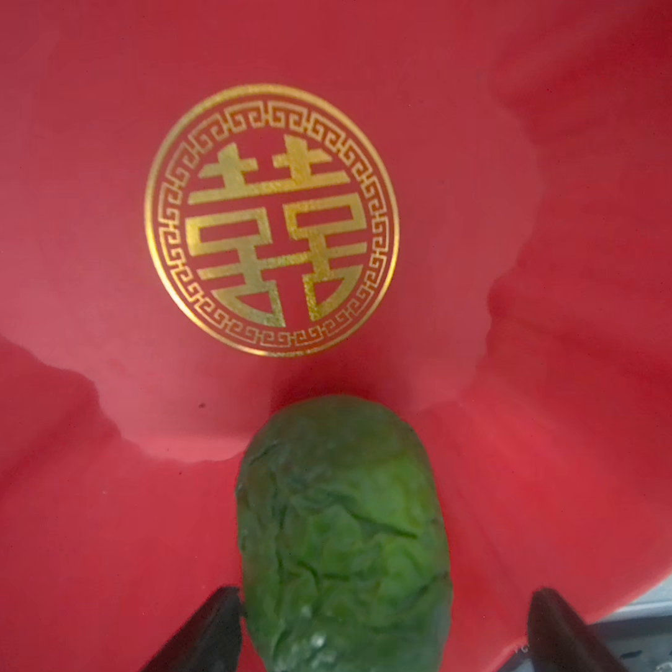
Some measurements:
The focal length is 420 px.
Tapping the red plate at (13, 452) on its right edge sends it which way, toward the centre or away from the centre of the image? Away from the centre
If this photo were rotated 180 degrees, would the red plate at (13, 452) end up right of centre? Yes
